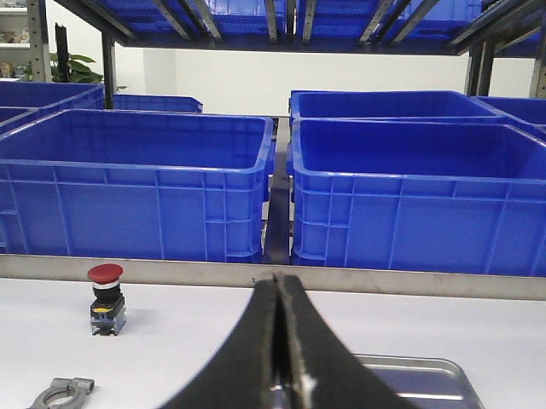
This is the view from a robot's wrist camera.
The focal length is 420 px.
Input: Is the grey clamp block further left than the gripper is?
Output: Yes.
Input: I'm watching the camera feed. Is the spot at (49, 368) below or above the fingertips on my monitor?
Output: Below.
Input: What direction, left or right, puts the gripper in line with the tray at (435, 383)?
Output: Right.
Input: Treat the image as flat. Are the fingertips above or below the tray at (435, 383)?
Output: Above.
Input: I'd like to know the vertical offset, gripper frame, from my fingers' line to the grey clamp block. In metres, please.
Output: Down 0.232 metres.
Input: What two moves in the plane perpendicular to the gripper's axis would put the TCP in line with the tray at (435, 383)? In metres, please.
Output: Right 0.158 metres and down 0.250 metres.
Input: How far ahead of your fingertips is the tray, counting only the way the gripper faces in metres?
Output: Roughly 0.229 metres.
